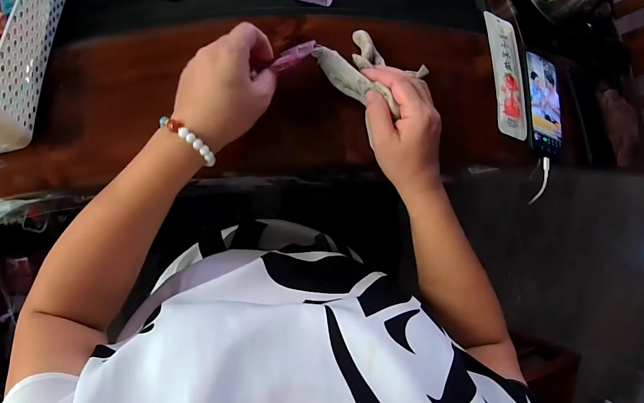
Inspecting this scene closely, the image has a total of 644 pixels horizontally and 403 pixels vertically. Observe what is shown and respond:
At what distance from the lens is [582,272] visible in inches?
51.58

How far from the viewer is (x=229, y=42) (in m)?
0.277

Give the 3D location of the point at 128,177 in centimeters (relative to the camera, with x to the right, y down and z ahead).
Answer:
(-15.0, -2.2, 25.4)

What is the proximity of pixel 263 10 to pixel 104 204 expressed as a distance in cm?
29.3

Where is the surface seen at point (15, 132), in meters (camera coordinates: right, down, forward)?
(-0.303, -0.082, 0.261)

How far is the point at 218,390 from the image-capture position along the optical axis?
6.89 inches

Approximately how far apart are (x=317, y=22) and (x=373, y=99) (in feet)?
0.413

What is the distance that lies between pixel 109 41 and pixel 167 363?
394 millimetres

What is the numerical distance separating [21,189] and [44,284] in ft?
0.579

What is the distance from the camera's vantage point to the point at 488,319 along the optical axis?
338 mm

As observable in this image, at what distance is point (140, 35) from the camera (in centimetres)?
37.1

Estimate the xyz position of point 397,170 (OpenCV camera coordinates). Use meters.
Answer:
(0.074, -0.031, 0.347)

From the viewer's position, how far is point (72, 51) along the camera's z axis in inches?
14.09

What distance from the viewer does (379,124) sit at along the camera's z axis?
34.0cm

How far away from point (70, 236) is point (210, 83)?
0.167 m

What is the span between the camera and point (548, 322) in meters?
1.329

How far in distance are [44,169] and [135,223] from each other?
0.185 m

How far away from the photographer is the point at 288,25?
38.6 centimetres
